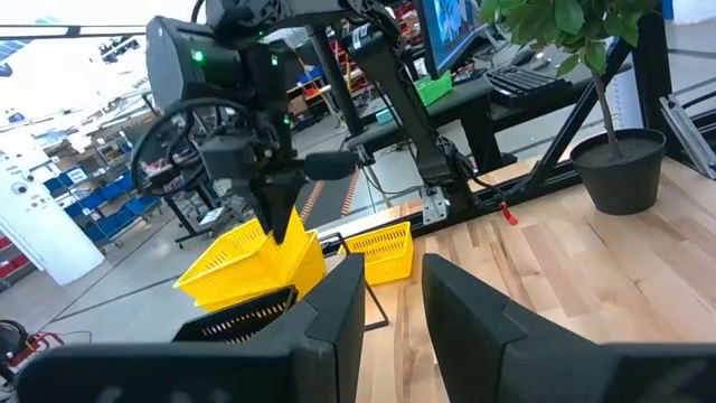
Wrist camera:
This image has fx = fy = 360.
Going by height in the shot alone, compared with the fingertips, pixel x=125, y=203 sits higher.
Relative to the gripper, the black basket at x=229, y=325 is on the left.
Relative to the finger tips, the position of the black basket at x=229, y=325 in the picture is lower.
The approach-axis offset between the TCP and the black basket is 0.253 metres.
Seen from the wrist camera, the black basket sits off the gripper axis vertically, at 0.222 metres down.
